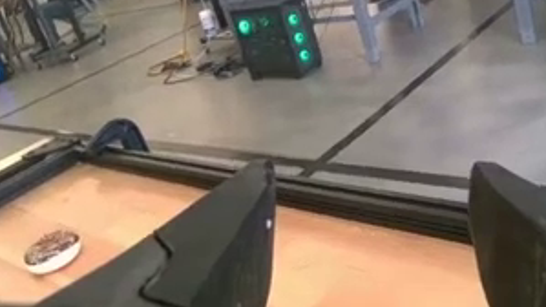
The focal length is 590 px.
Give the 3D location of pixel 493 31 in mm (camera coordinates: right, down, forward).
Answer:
(1341, -734, 3436)

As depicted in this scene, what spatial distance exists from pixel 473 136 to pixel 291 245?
6.921 ft

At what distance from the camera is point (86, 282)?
0.218 feet

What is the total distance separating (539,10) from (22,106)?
3.825 meters

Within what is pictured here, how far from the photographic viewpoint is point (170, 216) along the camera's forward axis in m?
0.582

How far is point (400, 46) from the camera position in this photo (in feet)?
12.124

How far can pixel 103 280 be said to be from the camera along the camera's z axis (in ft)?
0.215

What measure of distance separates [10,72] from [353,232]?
5.575m

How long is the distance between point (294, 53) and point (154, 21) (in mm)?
2014

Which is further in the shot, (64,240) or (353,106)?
(353,106)

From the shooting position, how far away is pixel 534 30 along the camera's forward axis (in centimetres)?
321.2

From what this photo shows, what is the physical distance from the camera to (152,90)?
4.409m

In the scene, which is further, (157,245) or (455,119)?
(455,119)

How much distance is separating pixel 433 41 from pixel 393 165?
5.013 ft

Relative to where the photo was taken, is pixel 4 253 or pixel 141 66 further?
pixel 141 66

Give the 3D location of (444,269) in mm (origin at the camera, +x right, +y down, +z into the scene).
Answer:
(111, 74, 381)

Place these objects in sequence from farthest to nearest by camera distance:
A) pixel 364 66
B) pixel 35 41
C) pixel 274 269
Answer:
pixel 35 41
pixel 364 66
pixel 274 269

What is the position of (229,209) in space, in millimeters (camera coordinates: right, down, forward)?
(-6, 7, 83)

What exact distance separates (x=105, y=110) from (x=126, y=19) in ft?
4.618

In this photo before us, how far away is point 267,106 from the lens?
3.431 metres

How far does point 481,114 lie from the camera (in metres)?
2.550

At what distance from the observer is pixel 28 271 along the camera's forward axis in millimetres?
576

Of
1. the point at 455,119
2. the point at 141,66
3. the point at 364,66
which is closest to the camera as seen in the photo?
the point at 455,119
